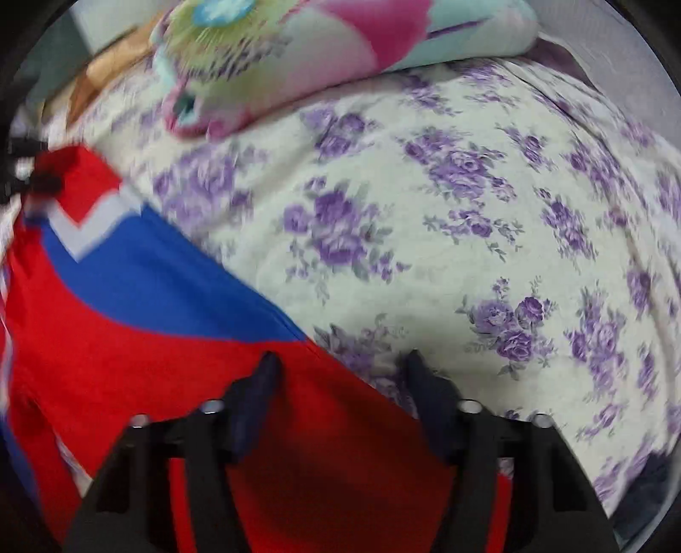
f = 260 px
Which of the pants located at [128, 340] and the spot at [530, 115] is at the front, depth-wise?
the pants located at [128, 340]
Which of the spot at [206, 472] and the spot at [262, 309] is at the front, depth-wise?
the spot at [206, 472]
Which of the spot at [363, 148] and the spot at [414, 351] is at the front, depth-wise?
the spot at [414, 351]
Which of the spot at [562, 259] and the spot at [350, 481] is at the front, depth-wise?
the spot at [350, 481]
